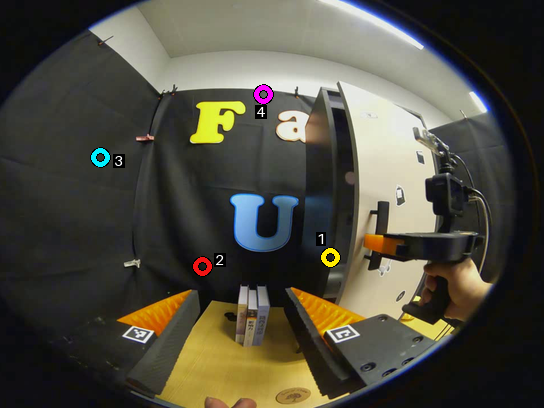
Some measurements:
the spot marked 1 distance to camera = 395 millimetres
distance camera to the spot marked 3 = 444 millimetres
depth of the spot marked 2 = 813 millimetres
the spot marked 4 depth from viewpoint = 925 millimetres
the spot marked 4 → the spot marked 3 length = 967 millimetres
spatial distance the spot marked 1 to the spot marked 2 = 677 millimetres
